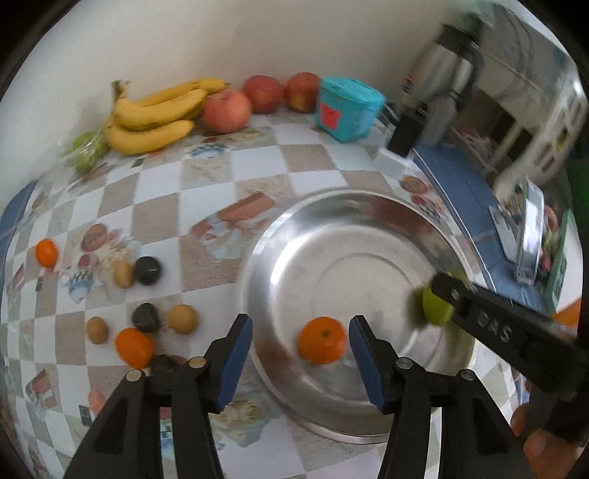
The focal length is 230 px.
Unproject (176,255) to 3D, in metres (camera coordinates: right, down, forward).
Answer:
(-0.123, -0.004, 0.204)

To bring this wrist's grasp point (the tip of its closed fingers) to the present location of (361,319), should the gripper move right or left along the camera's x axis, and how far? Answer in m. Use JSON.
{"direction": "right", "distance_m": 0.032}

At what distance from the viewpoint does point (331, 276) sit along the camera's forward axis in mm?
214

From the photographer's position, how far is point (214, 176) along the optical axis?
0.252 m

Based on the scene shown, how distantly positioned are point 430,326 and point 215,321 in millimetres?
211

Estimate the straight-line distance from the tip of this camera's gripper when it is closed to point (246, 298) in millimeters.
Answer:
52

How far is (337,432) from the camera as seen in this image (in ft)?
0.410

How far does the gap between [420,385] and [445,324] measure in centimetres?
18.0

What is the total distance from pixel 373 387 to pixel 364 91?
34.1 cm

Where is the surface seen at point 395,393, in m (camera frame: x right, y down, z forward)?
(0.034, 0.047, 0.064)

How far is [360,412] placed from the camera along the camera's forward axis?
15.4 centimetres

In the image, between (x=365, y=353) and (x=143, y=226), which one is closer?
(x=365, y=353)

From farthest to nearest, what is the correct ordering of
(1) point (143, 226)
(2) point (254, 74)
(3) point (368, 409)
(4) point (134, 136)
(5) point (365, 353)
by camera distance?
(2) point (254, 74) → (4) point (134, 136) → (1) point (143, 226) → (3) point (368, 409) → (5) point (365, 353)

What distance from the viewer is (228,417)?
14.7 cm

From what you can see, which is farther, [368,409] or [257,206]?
[257,206]

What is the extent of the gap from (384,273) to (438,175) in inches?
9.45

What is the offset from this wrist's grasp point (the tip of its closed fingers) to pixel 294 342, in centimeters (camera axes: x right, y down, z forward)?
(-0.3, 3.5, 5.1)

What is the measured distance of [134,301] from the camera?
7.02 inches

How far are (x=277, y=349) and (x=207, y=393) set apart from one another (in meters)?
0.113

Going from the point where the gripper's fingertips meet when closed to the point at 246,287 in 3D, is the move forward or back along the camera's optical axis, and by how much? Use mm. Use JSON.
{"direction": "forward", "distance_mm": 37}

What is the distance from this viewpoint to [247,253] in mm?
180

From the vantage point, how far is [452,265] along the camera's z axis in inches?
8.24

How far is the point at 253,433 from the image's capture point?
0.143m

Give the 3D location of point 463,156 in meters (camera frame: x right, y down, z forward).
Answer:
(0.381, -0.237, 0.379)

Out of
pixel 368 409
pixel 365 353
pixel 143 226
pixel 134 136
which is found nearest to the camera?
pixel 365 353

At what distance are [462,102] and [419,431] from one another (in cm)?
41.9

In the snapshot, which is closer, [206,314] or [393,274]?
[206,314]
